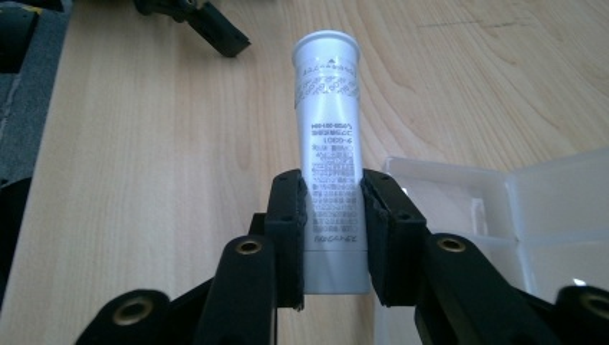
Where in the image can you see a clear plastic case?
(504, 209)

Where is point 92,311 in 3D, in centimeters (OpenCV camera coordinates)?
(-10.6, 7.0, 15.6)

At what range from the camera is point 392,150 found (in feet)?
0.69

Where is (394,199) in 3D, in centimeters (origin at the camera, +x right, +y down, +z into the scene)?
(2.3, 0.7, 8.1)

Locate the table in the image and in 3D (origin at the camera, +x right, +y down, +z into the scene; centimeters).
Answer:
(145,178), at (-9.6, 0.4, 18.9)

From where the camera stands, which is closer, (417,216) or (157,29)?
(417,216)

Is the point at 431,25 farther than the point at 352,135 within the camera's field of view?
Yes

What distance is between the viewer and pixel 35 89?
3.189 ft

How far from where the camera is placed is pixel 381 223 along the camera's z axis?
77mm

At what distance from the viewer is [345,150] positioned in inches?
3.77

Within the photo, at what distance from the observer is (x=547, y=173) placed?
0.21 metres

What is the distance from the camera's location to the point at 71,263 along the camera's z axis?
16.5 centimetres

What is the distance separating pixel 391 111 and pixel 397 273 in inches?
6.72

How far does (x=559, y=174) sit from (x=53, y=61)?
135.2 centimetres

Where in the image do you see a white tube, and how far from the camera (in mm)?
(328, 153), 95 mm

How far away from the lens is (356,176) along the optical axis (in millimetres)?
94

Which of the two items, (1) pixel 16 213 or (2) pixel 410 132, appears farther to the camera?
(1) pixel 16 213

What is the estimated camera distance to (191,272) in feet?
0.55

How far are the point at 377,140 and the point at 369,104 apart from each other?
31mm

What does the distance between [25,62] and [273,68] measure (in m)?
1.22
